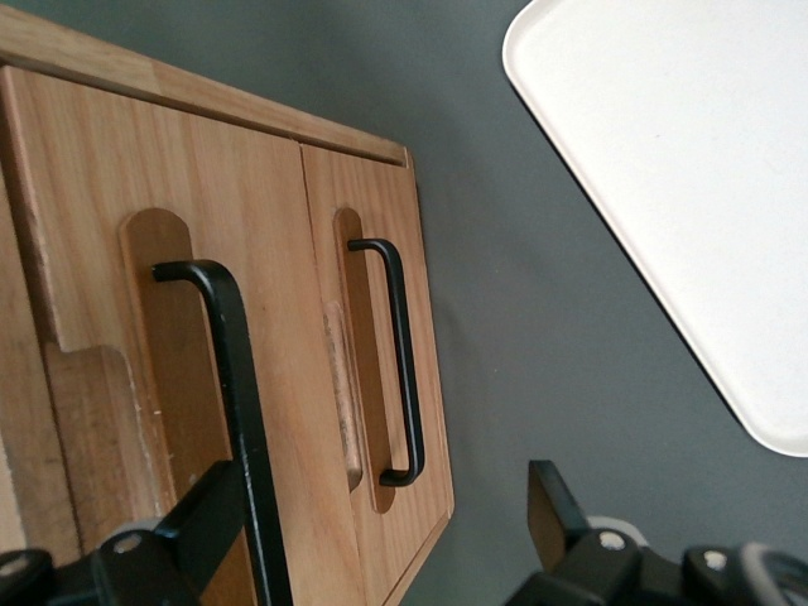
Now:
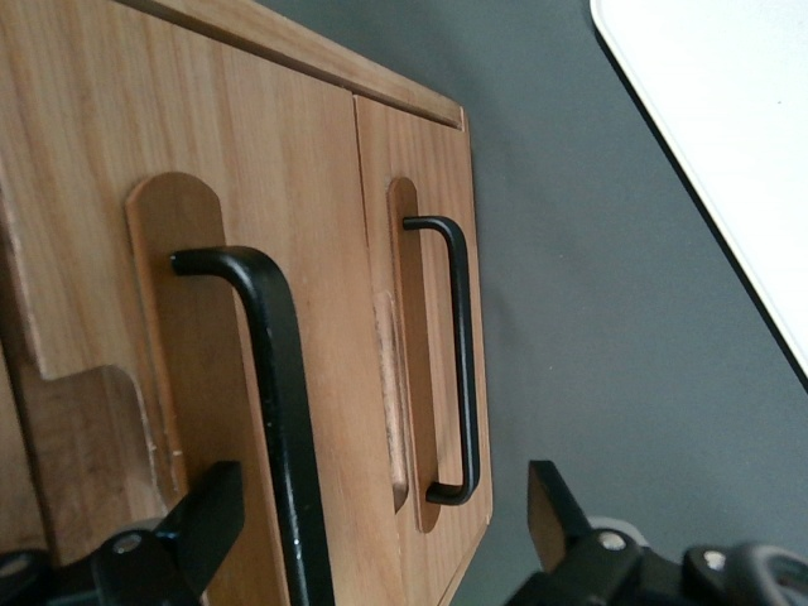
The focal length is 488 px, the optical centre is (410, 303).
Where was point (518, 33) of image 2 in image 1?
[449, 85]
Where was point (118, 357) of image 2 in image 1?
[113, 340]
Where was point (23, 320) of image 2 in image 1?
[48, 310]
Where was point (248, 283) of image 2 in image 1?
[207, 285]
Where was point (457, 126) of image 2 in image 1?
[401, 164]
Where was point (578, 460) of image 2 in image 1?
[525, 452]
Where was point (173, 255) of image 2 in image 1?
[153, 267]
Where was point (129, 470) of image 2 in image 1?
[121, 428]
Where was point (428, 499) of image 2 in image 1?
[381, 483]
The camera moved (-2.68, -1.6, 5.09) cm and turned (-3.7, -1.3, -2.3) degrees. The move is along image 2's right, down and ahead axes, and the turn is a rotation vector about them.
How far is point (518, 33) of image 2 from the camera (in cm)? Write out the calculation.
In image 1: (449, 85)
Lens distortion: small
Corrected for the turn = (449, 85) rotated by (3.7, 1.3, 2.3) degrees = (471, 48)
Disparity in x = 471 - 518 = -47 px
Pixels from centre = 471 - 410 = 61 px
Depth = (focal length × move right - pixels from centre × move ahead) / disparity = (488 × (-2.68) - 61 × 5.09) / (-47) = (-1307.84 - 310.49) / (-47) = -1618.33 / (-47) = 34.4 cm
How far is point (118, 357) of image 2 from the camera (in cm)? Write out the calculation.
In image 1: (113, 340)
Lens distortion: small
Corrected for the turn = (113, 340) rotated by (3.7, 1.3, 2.3) degrees = (128, 297)
Disparity in y = 297 - 357 = -60 px
Pixels from centre = 297 - 303 = -6 px
Depth = (focal length × move down - pixels from centre × move ahead) / disparity = (488 × (-1.6) - (-6) × 5.09) / (-60) = (-780.8 - (-30.54)) / (-60) = -750.26 / (-60) = 12.5 cm
